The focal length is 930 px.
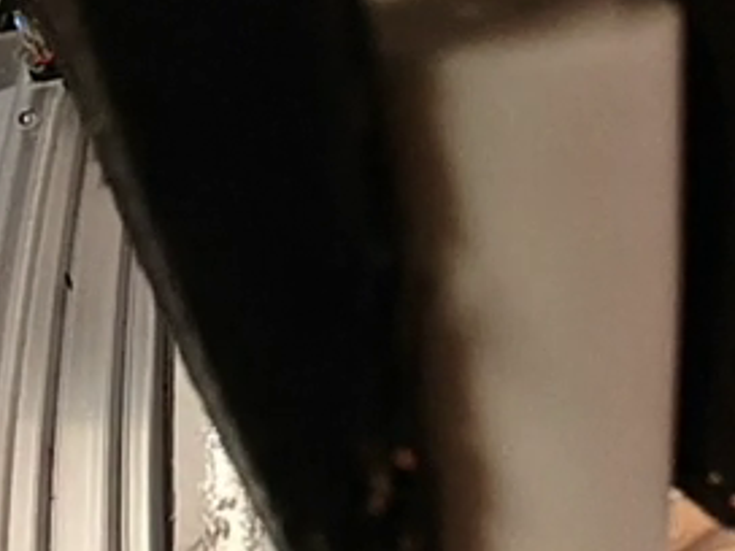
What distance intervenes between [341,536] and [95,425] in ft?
1.050

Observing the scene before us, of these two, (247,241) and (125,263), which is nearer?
(247,241)

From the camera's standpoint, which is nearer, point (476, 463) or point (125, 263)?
point (476, 463)

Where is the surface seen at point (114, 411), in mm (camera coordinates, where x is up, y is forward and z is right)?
(-52, 345, -96)

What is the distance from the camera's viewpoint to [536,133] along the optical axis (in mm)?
33

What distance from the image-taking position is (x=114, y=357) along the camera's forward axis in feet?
1.175

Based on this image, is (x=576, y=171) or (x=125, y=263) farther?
(x=125, y=263)

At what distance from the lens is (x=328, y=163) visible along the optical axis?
34 mm

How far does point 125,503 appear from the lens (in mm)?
322

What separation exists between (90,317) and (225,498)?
0.103m

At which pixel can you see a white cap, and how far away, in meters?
[533,374], 0.037 meters

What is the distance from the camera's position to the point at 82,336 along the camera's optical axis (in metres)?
0.366

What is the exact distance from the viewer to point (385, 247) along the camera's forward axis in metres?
0.036

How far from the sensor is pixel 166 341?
1.179 ft

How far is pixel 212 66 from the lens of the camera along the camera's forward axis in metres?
0.031

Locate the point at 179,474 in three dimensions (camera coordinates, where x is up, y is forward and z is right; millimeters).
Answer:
(-70, 323, -67)
